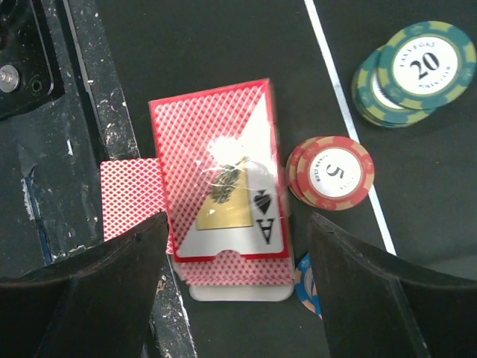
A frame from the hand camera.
Sideways move to line up with the top card at (214, 136), please. Roughly is fine.
Left: 1 centimetre.
How far away along the pointing direction is the top card at (214, 136) from the gripper fingertips? Roughly is fine.
3 centimetres.
